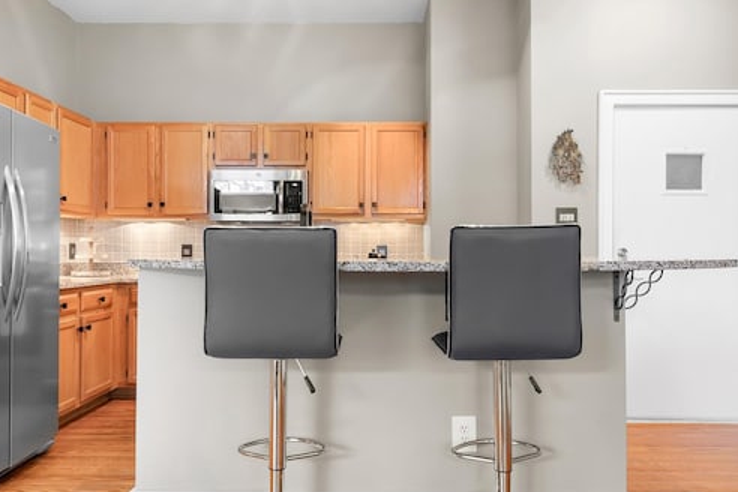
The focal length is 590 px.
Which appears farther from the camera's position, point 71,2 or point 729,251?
point 71,2

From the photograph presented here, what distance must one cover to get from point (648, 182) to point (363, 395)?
8.84 ft

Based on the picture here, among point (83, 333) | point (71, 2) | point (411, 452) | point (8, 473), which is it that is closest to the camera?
point (411, 452)

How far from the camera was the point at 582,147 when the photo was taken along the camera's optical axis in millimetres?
3865

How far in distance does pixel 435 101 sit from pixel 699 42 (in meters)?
1.74

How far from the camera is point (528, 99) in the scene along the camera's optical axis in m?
3.97

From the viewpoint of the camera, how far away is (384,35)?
5.04m

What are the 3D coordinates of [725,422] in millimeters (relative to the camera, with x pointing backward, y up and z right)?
(-3804, -1139, 2298)

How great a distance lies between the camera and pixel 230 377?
85.1 inches

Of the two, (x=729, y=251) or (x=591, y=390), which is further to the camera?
(x=729, y=251)

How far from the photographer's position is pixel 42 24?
14.5 feet

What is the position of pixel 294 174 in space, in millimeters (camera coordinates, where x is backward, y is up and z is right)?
(-4749, 573, -600)

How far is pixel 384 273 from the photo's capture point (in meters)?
2.17

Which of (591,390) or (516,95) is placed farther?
(516,95)

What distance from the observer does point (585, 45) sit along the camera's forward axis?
3888 mm

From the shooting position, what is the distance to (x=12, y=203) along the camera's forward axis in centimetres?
275

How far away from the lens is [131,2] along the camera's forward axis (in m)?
4.56

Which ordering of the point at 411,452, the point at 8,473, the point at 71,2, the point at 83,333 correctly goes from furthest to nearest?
the point at 71,2 → the point at 83,333 → the point at 8,473 → the point at 411,452

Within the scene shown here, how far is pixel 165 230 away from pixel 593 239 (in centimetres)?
346

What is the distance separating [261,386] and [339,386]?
288 mm

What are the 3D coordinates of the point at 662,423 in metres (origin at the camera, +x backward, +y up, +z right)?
(-3.79, -1.15, 1.89)

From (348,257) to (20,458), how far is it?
2.86m

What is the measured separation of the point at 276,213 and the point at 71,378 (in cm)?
190
